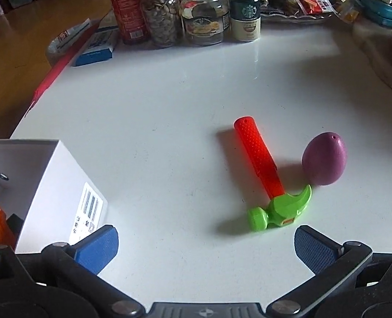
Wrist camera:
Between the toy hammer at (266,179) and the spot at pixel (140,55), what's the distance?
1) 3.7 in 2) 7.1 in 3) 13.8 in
3
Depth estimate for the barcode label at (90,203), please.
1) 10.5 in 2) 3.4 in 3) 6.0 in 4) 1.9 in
1
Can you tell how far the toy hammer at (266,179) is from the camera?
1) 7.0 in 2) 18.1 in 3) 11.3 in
3
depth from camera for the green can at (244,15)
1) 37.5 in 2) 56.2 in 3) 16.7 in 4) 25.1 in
3
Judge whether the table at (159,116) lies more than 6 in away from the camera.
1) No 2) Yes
2
